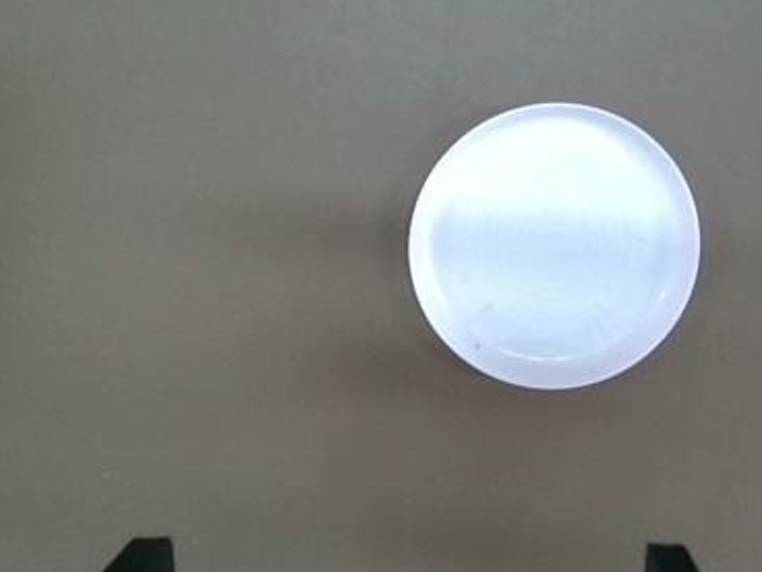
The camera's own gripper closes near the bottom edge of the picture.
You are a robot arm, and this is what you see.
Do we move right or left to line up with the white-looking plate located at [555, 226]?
Right, no doubt.
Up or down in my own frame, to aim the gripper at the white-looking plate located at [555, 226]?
You'd move up.
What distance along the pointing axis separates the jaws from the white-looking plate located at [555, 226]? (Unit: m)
About 0.364 m along the axis.
